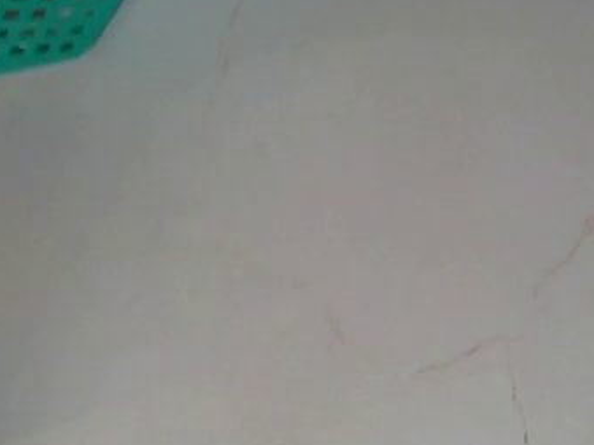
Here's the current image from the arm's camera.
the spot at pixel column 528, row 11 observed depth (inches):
8
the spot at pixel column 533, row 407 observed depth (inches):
9
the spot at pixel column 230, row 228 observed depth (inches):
12
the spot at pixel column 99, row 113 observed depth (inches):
14
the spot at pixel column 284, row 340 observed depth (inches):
11
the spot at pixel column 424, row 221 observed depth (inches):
9
